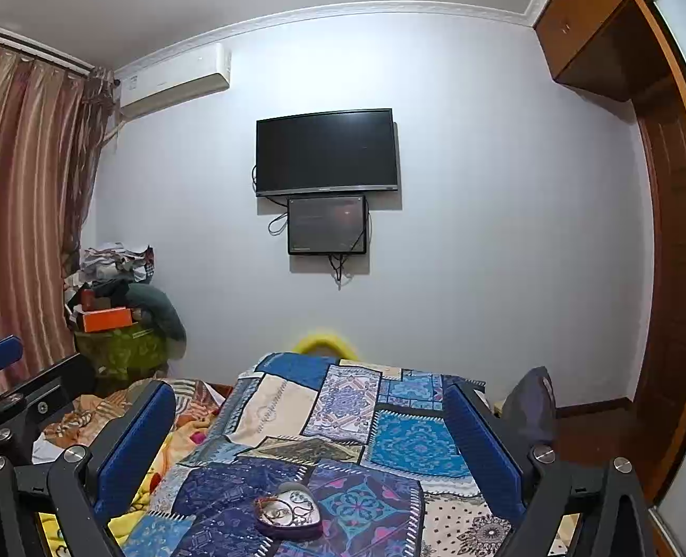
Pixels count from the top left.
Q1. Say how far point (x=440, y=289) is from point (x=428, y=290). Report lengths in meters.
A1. approx. 0.06 m

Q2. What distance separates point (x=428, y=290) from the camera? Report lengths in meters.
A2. approx. 1.62 m

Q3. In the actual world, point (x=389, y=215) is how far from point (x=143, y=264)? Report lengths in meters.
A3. approx. 1.42 m

